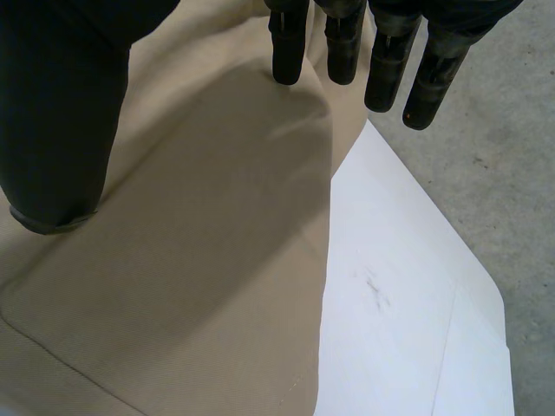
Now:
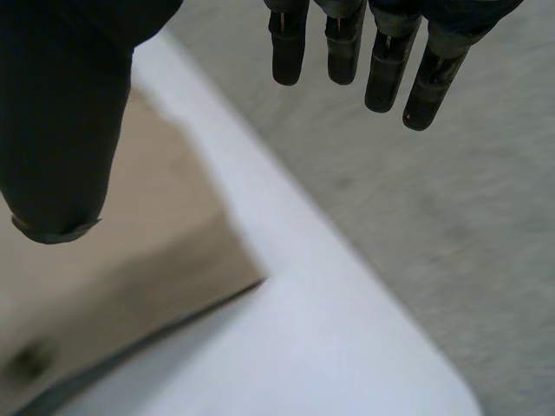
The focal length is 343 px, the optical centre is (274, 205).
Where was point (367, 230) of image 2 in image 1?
[412, 134]
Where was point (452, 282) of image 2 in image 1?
[490, 182]
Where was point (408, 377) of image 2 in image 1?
[442, 254]
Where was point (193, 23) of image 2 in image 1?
out of view
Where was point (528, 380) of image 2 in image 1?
[552, 273]
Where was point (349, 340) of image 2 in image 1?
[394, 211]
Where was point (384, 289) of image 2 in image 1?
[424, 190]
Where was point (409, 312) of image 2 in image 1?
[446, 212]
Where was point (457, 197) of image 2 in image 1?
[505, 97]
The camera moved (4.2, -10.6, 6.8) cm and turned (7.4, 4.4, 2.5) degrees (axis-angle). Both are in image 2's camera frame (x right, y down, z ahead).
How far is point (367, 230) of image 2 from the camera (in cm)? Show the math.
Same point in image 1: (412, 134)
Lens distortion: small
With the camera's turn undone = (412, 134) rotated by (-7.4, -4.4, -2.5) degrees = (378, 175)
Shift in y = 175 - 230 = -55 px
Pixels from centre = 175 - 205 = -30 px
Depth = (focal length * move down - pixels from centre * move ahead) / shift = (343 * (-10.6) - (-30) * 6.8) / (-55) = (-3635.8 - (-204)) / (-55) = -3431.8 / (-55) = 62.4 cm
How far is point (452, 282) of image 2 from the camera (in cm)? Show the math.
Same point in image 1: (490, 182)
Lens distortion: small
With the camera's turn undone = (490, 182) rotated by (-7.4, -4.4, -2.5) degrees = (454, 218)
Shift in y = 218 - 282 = -64 px
Pixels from centre = 218 - 205 = 13 px
Depth = (focal length * move down - pixels from centre * move ahead) / shift = (343 * (-10.6) - 13 * 6.8) / (-64) = (-3635.8 - 88.4) / (-64) = -3724.2 / (-64) = 58.2 cm
